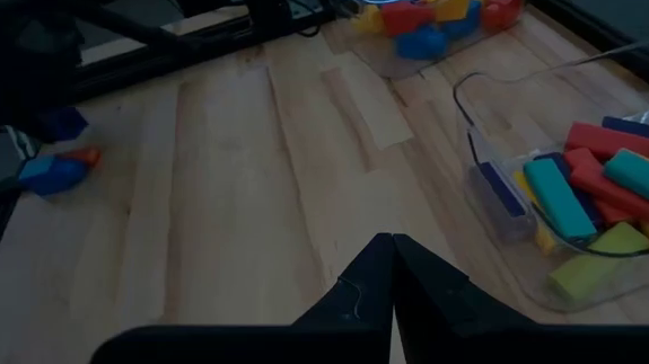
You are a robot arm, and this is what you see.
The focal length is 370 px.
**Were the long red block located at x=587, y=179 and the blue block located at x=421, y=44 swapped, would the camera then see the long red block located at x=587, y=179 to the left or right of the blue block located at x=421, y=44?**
Left.

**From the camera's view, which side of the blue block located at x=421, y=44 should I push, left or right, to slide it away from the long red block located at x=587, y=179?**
Right.

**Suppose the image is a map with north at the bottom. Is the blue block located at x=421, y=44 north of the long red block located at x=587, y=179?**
No.

